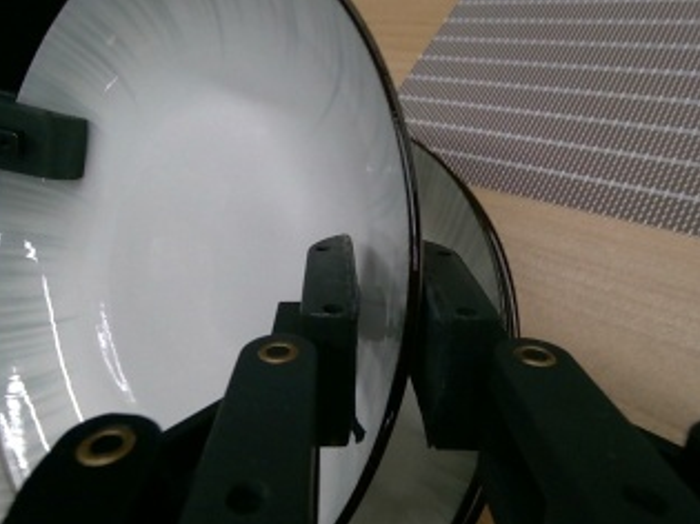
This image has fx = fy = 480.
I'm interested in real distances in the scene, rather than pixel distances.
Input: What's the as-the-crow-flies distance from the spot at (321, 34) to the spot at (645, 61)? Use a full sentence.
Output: The distance of the spot at (321, 34) from the spot at (645, 61) is about 13.6 cm.
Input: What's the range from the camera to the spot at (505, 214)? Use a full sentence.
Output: The distance between the lens and the spot at (505, 214) is 16.9 cm.
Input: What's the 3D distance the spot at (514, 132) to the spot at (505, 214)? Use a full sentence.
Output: Between the spot at (514, 132) and the spot at (505, 214), the distance is 3.8 cm.
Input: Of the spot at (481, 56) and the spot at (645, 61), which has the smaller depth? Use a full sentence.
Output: Looking at the spot at (481, 56) and the spot at (645, 61), the camera sits closer to the spot at (645, 61).
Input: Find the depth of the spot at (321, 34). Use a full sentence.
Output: The photo places the spot at (321, 34) at a depth of 10.7 cm.
